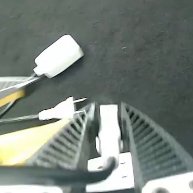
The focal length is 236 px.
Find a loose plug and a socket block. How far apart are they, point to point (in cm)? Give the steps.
Loose plug: pixel (61, 108), depth: about 26.8 cm
Socket block: pixel (59, 56), depth: about 28.9 cm
Gap in the image plane: about 6.2 cm
Depth gap = 28.9 - 26.8 = 2.1 cm
Total distance = sqrt(gap in the image plane^2 + depth gap^2) = sqrt(6.2^2 + 2.1^2) = 6.5 cm
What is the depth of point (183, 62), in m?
0.273
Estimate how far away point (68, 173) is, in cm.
8.2
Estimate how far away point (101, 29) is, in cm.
31.4
